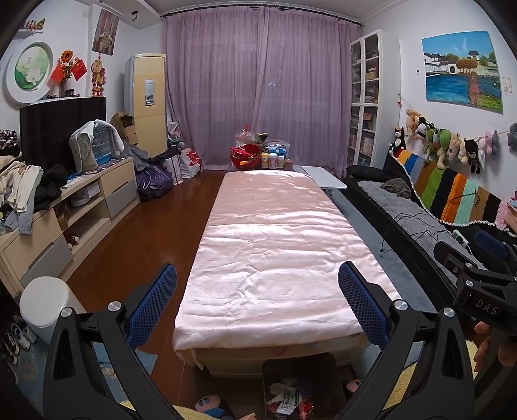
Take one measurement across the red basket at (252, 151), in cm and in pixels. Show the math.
True size ≈ 20.7 cm
Edges: (230, 157), (260, 157)
Apparent size = 260 − 230 = 30 px
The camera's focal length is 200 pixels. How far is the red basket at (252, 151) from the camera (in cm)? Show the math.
Depth = focal length × true size / apparent size = 200 × 20.7 / 30 = 138.0 cm
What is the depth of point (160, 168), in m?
1.972
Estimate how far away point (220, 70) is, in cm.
208.7
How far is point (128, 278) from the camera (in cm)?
90.5
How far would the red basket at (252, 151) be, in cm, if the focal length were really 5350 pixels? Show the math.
Depth = focal length × true size / apparent size = 5350 × 20.7 / 30 = 3691.5 cm
